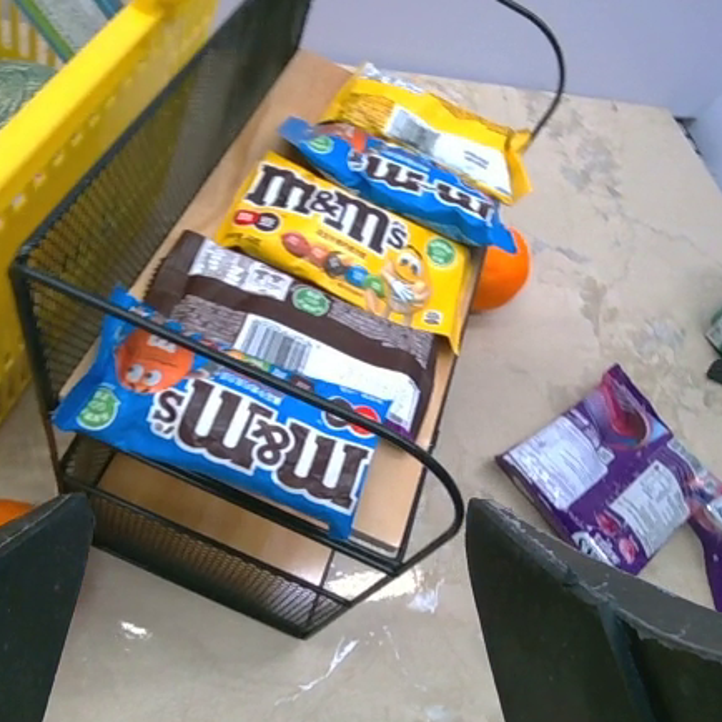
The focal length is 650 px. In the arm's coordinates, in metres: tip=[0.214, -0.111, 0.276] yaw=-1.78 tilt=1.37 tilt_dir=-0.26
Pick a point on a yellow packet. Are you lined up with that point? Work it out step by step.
Yellow packet: at (291, 220)
Going straight down, the gripper lands at: (172, 670)
Offset right in the picture ≈ 0.021 m
Offset up in the picture ≈ 0.174 m
Picture right, in the arm's axes = (cos(yaw), sin(yaw)) = (cos(-1.78), sin(-1.78)) = (-0.208, -0.978)
Picture up, in the arm's axes = (-sin(yaw), cos(yaw)) = (0.978, -0.208)
Move = offset right * picture right + offset up * picture up = 0.021 * (-0.208, -0.978) + 0.174 * (0.978, -0.208) = (0.166, -0.057) m
New position = tip + move = (0.214, -0.111) + (0.166, -0.057) = (0.380, -0.168) m
Distance to move = sqrt(0.166^2 + (-0.057)^2) = 0.176 m
Lined up (within 0.02 m)? 0.176 >= 0.02, so no
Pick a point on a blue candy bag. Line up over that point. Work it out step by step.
Blue candy bag: at (155, 400)
Going straight down, the gripper lands at: (172, 670)
Offset right in the picture ≈ -0.029 m
Offset up in the picture ≈ 0.069 m
Picture right, in the arm's axes = (cos(yaw), sin(yaw)) = (cos(-1.78), sin(-1.78)) = (-0.208, -0.978)
Picture up, in the arm's axes = (-sin(yaw), cos(yaw)) = (0.978, -0.208)
Move = offset right * picture right + offset up * picture up = -0.029 * (-0.208, -0.978) + 0.069 * (0.978, -0.208) = (0.074, 0.014) m
New position = tip + move = (0.214, -0.111) + (0.074, 0.014) = (0.288, -0.097) m
Distance to move = sqrt(0.074^2 + 0.014^2) = 0.075 m
Lined up to begin with (within 0.02 m)? 0.075 >= 0.02, so no
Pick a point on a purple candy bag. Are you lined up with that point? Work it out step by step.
Purple candy bag: at (606, 473)
Going straight down, the gripper lands at: (172, 670)
Offset right in the picture ≈ 0.314 m
Offset up in the picture ≈ 0.149 m
Picture right, in the arm's axes = (cos(yaw), sin(yaw)) = (cos(-1.78), sin(-1.78)) = (-0.208, -0.978)
Picture up, in the arm's axes = (-sin(yaw), cos(yaw)) = (0.978, -0.208)
Move = offset right * picture right + offset up * picture up = 0.314 * (-0.208, -0.978) + 0.149 * (0.978, -0.208) = (0.080, -0.338) m
New position = tip + move = (0.214, -0.111) + (0.080, -0.338) = (0.294, -0.449) m
Distance to move = sqrt(0.080^2 + (-0.338)^2) = 0.347 m
Lined up (within 0.02 m)? 0.347 >= 0.02, so no
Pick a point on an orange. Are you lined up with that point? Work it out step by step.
Orange: at (506, 270)
Going straight down, the gripper lands at: (172, 670)
Offset right in the picture ≈ 0.227 m
Offset up in the picture ≈ 0.298 m
Picture right, in the arm's axes = (cos(yaw), sin(yaw)) = (cos(-1.78), sin(-1.78)) = (-0.208, -0.978)
Picture up, in the arm's axes = (-sin(yaw), cos(yaw)) = (0.978, -0.208)
Move = offset right * picture right + offset up * picture up = 0.227 * (-0.208, -0.978) + 0.298 * (0.978, -0.208) = (0.244, -0.284) m
New position = tip + move = (0.214, -0.111) + (0.244, -0.284) = (0.458, -0.395) m
Distance to move = sqrt(0.244^2 + (-0.284)^2) = 0.374 m
Lined up (within 0.02 m)? 0.374 >= 0.02, so no
